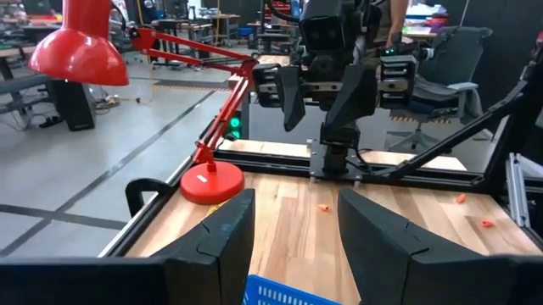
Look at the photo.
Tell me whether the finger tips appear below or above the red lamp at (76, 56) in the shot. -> In the shot, the finger tips are below the red lamp at (76, 56).
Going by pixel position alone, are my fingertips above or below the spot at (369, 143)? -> In the frame, the fingertips are below the spot at (369, 143).
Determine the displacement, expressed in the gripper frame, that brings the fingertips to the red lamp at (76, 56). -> From the current fingertip position, the red lamp at (76, 56) is reached by moving 27.9 cm to the left, 5.5 cm up and 29.6 cm forward.
